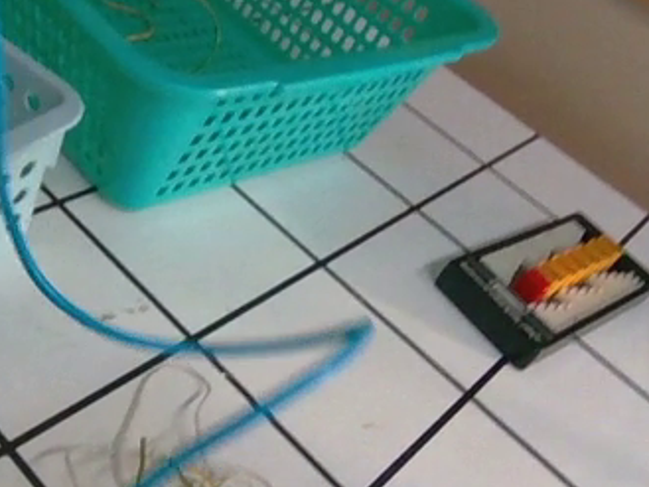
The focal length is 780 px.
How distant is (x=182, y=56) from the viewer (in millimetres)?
512

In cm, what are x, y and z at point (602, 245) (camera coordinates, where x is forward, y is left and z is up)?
(50.2, -16.5, -0.2)

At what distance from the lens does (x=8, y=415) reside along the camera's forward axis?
0.280m

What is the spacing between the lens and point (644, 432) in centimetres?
42.8

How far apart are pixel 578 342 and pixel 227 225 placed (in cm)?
21.1

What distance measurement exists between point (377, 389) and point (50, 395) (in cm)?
15.4

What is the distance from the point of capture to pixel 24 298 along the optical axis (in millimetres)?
322

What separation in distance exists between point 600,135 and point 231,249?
404mm

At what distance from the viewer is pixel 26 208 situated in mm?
324

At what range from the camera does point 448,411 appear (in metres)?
0.384

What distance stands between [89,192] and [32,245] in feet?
0.170

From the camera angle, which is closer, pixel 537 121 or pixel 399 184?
pixel 399 184

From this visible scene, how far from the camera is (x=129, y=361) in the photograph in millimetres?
323

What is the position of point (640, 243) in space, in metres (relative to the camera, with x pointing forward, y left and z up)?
(0.580, -0.216, -0.001)

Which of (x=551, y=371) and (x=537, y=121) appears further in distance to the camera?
(x=537, y=121)

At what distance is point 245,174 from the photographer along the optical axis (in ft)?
1.411

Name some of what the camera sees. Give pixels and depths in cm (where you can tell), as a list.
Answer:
- teal basket (164, 2): 55.4 cm
- small black board (547, 282): 44.5 cm
- blue cable (6, 209)

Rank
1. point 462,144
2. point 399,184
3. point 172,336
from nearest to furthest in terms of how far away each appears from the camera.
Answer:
point 172,336, point 399,184, point 462,144
